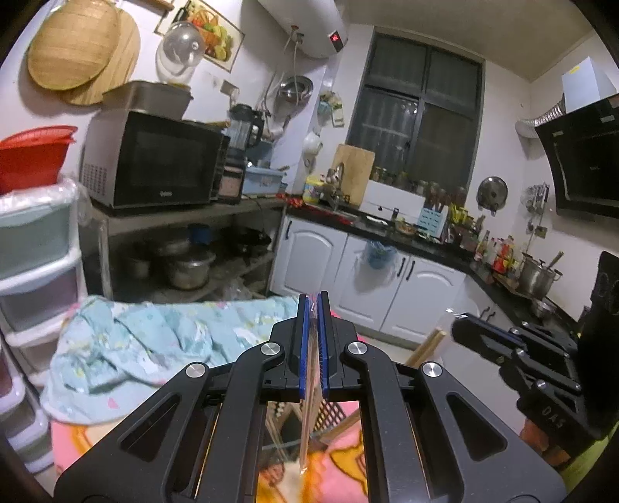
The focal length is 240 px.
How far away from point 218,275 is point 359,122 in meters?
1.76

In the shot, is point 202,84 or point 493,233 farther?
point 493,233

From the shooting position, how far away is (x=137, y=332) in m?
0.38

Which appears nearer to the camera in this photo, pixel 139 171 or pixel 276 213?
pixel 139 171

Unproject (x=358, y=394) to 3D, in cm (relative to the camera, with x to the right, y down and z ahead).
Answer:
(1.6, 4.7, 6.5)

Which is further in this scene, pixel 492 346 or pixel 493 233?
pixel 493 233

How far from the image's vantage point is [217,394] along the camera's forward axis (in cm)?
6.1

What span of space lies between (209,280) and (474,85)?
2.65 m

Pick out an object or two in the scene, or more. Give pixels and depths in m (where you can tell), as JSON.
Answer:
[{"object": "microwave", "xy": [154, 162], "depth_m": 0.528}, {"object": "hanging chopstick", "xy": [429, 346], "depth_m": 0.131}, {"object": "thin pale chopstick", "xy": [307, 426]}, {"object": "black mesh basket", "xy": [328, 415]}, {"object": "crumpled light blue cloth", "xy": [147, 340], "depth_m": 0.376}]

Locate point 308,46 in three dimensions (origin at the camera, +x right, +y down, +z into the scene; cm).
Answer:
(-0.3, -142.9, 126.3)

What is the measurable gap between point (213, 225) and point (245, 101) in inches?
31.78

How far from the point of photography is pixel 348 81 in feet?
5.58

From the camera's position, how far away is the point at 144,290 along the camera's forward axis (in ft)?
2.49

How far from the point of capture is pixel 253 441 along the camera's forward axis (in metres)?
0.04

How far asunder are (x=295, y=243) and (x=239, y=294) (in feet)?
1.73

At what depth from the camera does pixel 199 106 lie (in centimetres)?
96.0

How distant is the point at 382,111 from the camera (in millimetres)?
1847

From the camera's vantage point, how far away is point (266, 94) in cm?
141.0
